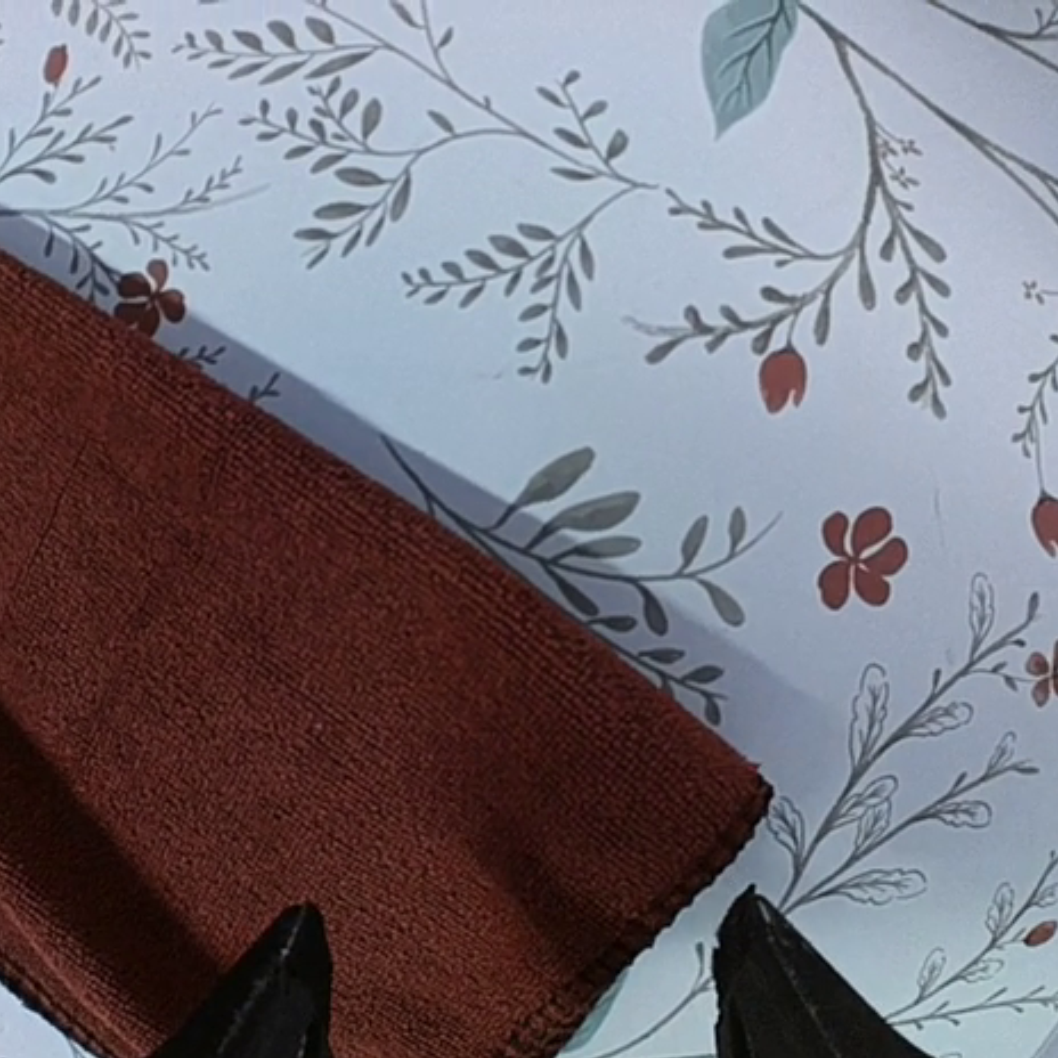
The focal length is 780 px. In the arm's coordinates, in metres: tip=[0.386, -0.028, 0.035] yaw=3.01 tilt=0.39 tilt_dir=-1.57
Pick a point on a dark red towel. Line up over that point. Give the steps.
Dark red towel: pixel (142, 682)
Spot straight below the gripper: (531, 871)
Offset right in the image ≈ -0.065 m
Offset up in the image ≈ 0.028 m
Image right, in the arm's axes = (cos(yaw), sin(yaw)) = (cos(3.01), sin(3.01)) = (-0.991, 0.131)
Image up, in the arm's axes = (-sin(yaw), cos(yaw)) = (-0.131, -0.991)
Move = offset right · image right + offset up · image up = -0.065 · (-0.991, 0.131) + 0.028 · (-0.131, -0.991) = (0.061, -0.036) m
New position = tip + move = (0.386, -0.028) + (0.061, -0.036) = (0.447, -0.064) m
Length of the move = √(0.061² + (-0.036)²) = 0.071 m
Lined up already (within 0.02 m)? 0.071 ≥ 0.02, so no
